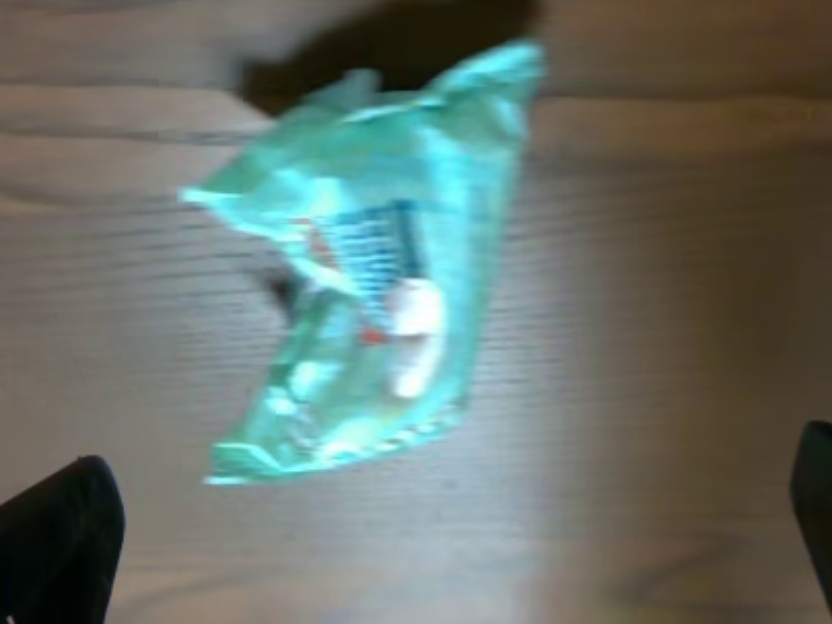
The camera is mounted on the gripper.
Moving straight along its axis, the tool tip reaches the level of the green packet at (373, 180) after 5.6 centimeters.
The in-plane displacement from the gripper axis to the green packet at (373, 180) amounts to 1.2 centimeters to the left and 2.8 centimeters up.
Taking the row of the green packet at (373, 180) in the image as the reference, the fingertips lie below it.
